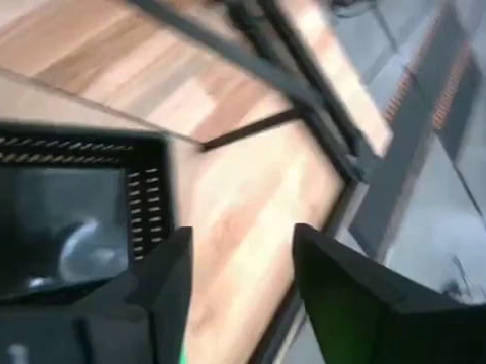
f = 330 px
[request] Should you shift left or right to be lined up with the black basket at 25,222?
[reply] left
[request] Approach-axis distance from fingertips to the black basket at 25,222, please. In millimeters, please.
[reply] 137
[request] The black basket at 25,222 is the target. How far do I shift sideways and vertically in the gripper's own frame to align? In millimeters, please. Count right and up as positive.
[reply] (-159, -66)
